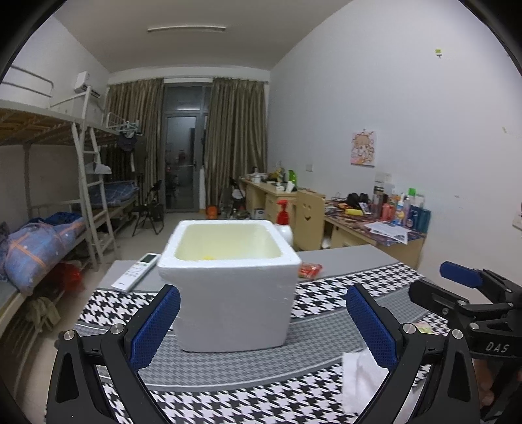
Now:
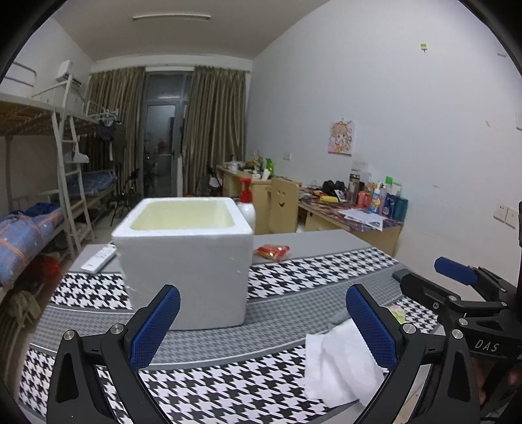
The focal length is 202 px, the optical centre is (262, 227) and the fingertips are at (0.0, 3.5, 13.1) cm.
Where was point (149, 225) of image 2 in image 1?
[194, 253]
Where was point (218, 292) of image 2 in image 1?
[264, 317]
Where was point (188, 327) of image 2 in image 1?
[231, 349]
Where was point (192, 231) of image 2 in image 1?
[241, 262]
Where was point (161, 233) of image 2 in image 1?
[210, 264]
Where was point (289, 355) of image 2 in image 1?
[327, 373]
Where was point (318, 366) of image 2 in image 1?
[354, 383]
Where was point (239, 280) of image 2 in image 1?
[285, 305]
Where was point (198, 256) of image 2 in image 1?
[247, 286]
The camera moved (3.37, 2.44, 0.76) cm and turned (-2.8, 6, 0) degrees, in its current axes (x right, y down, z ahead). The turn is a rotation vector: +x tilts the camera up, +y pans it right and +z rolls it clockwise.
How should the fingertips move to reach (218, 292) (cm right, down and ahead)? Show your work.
Match in image 1: (264, 317)
Lens distortion: too large to triangulate
Estimated depth ~ 25.0 cm
Right of the camera ~ -5.7 cm
Down from the camera ~ 8.5 cm
From the fingertips = (right, down, depth) - fingertips = (-5.7, 8.5, 25.0) - (0.0, 3.5, 13.1) = (-5.7, 5.0, 11.9) cm
If I closed now, would that point be between the fingertips? no
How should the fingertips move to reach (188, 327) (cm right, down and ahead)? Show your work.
Match in image 1: (231, 349)
Lens distortion: too large to triangulate
Estimated depth ~ 26.1 cm
Right of the camera ~ -11.1 cm
Down from the camera ~ 15.0 cm
From the fingertips = (right, down, depth) - fingertips = (-11.1, 15.0, 26.1) - (0.0, 3.5, 13.1) = (-11.1, 11.5, 13.0) cm
If I closed now, would that point be between the fingertips? no
